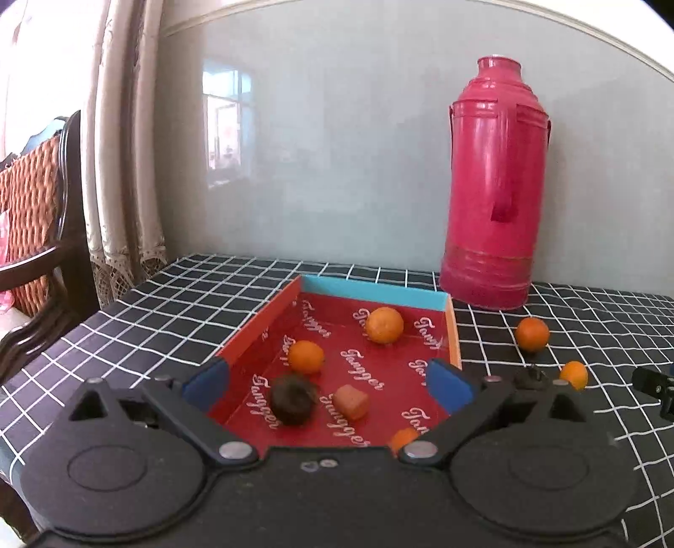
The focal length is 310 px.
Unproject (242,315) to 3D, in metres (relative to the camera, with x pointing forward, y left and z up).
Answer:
(0.385, 0.111, -0.038)

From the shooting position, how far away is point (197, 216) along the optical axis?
0.628m

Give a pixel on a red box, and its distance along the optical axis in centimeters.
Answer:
(270, 321), 28.9 centimeters

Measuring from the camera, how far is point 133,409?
0.076 m

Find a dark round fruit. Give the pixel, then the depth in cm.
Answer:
(293, 399), 21.4 cm

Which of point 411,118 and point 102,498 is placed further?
point 411,118

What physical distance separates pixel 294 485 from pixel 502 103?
391 millimetres

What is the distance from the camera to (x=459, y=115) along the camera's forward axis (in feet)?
1.181

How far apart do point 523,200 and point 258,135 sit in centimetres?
46.9

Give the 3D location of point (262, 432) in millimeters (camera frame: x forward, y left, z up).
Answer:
(214, 51, -110)

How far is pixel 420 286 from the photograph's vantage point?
47.6 cm

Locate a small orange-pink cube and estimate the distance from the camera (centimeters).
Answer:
(352,401), 21.9 centimeters

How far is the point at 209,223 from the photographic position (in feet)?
2.058

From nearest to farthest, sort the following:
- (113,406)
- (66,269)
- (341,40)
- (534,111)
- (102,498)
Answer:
(102,498) < (113,406) < (534,111) < (341,40) < (66,269)

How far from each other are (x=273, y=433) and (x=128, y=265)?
52.2 centimetres

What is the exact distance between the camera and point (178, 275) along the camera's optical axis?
503 millimetres

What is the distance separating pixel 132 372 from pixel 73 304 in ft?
1.667

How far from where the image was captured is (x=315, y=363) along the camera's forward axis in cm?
26.9

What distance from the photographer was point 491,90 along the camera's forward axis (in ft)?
1.015

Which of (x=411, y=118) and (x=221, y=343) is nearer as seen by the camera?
(x=221, y=343)

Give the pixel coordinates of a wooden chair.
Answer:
(38,219)
